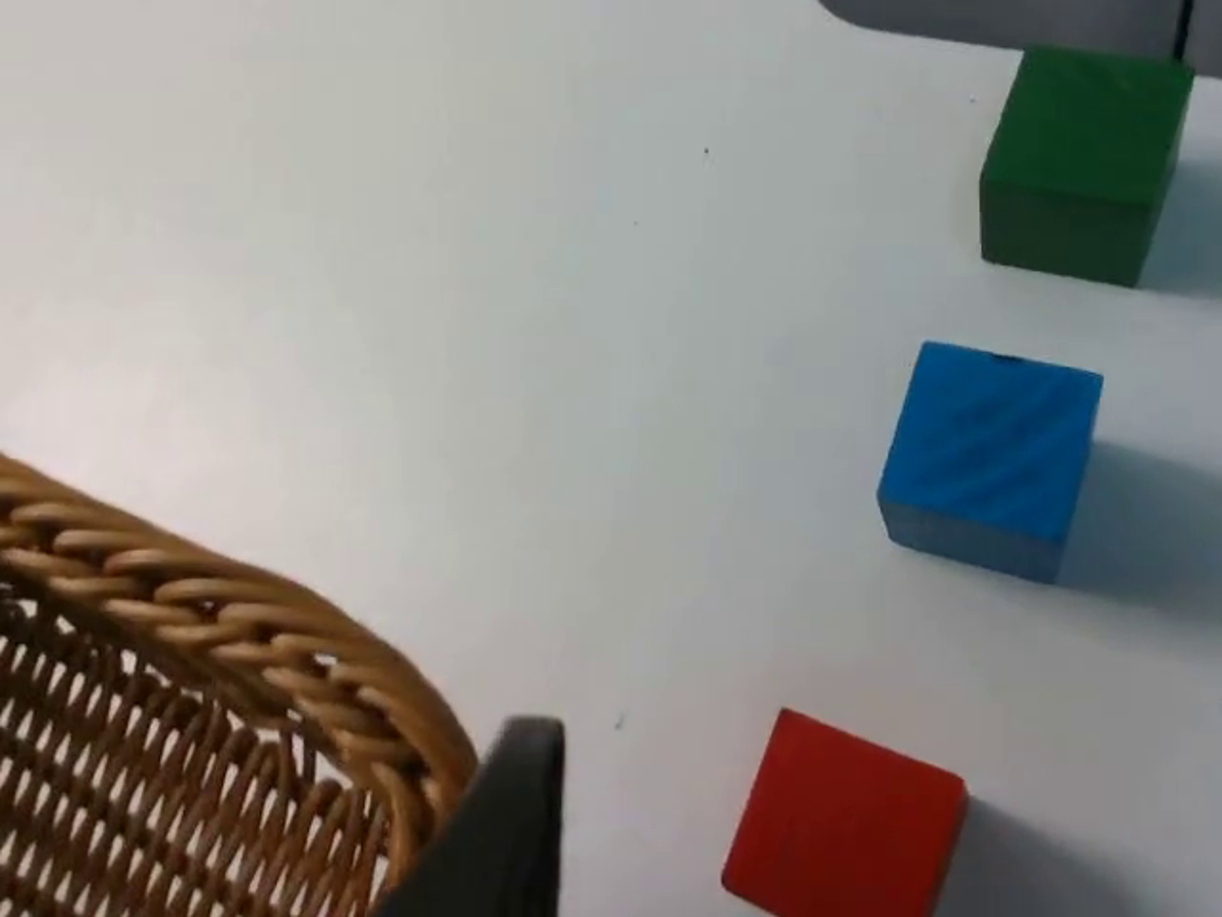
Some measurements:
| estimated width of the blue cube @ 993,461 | 2.0 inches |
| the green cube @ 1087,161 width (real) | 2.0 inches |
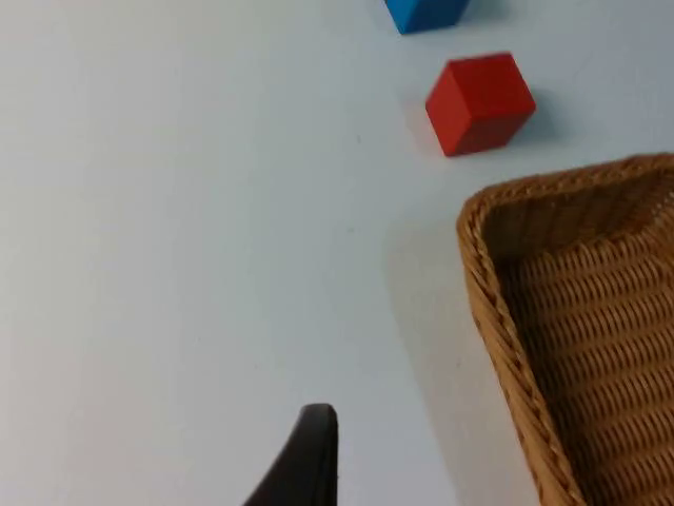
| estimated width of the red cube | 2.8 inches |
